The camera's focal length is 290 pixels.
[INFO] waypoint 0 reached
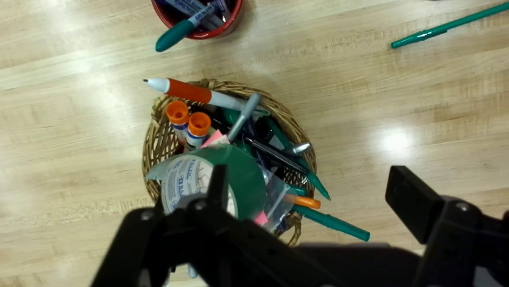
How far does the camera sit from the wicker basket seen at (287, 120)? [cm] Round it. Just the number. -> 27
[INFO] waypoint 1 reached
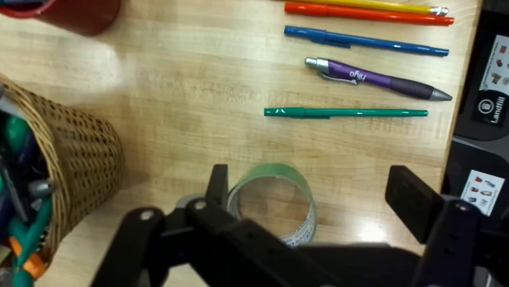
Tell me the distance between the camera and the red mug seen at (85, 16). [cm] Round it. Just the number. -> 27
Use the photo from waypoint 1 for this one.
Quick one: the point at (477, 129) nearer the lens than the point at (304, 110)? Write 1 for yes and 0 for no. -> 0
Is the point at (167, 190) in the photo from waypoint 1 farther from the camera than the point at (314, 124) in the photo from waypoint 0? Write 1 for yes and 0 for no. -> 0
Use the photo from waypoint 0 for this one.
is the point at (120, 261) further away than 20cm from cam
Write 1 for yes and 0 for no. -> 0
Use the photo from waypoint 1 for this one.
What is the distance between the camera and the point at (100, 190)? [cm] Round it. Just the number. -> 28
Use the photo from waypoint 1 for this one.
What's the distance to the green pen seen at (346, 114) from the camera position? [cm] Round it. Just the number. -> 28
